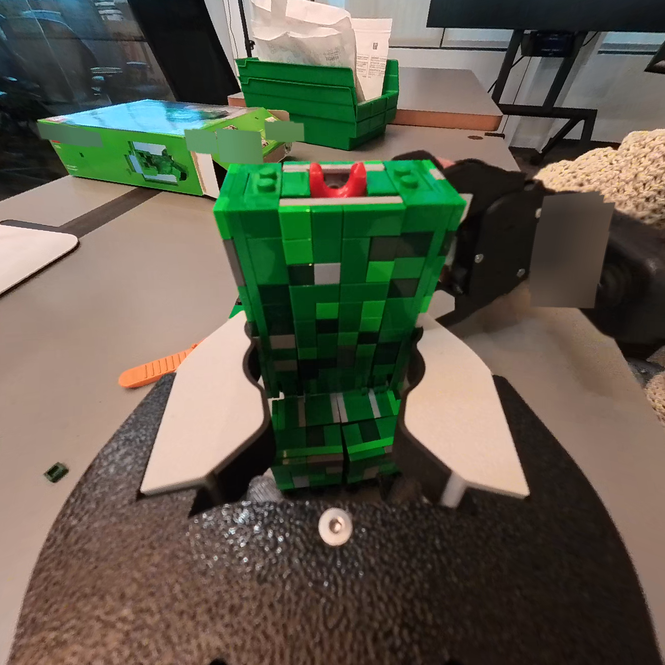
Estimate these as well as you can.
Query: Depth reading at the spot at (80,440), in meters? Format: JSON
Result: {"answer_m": 0.173}
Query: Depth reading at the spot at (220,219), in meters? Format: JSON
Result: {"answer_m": 0.071}
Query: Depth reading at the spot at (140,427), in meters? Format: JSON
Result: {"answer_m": 0.071}
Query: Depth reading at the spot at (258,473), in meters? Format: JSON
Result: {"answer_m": 0.074}
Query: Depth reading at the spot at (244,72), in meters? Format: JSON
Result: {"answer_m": 0.583}
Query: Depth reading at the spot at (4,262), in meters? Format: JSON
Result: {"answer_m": 0.291}
